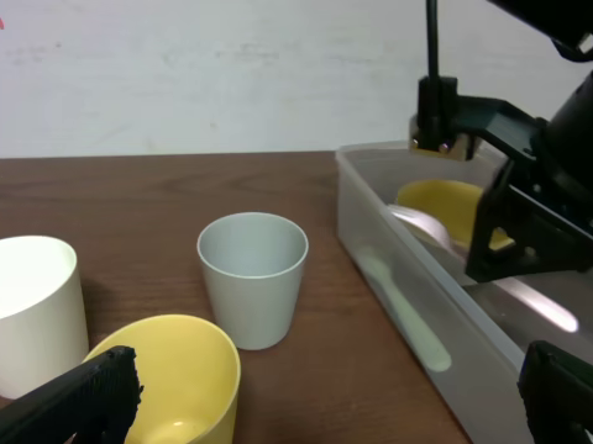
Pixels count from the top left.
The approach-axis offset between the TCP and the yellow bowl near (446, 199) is 32 cm.
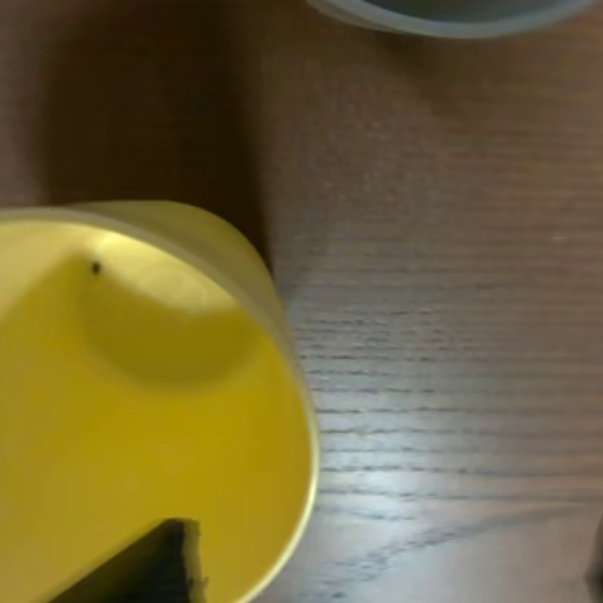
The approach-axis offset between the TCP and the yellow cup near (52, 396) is 5 cm.
